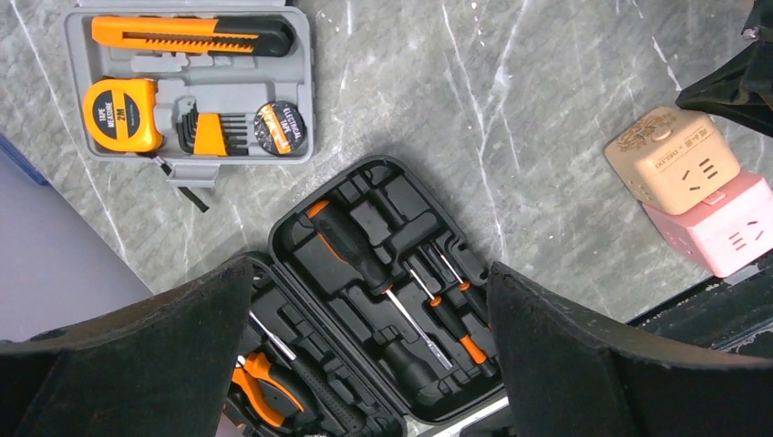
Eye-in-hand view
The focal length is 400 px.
Query: Please estimate how far the beige cube socket at x=672, y=158 lies ahead of the gripper tips along its pointing axis. Answer in cm.
Result: 13.1 cm
Query: Forward distance along the tool axis, fingertips to the pink cube socket at x=720, y=234 (cm)?
Result: 9.6 cm
Query: To get my fingers lined up with the pink cube socket at x=720, y=234, which way and how far do I move sideways (cm)?
Result: Right by 25.3 cm
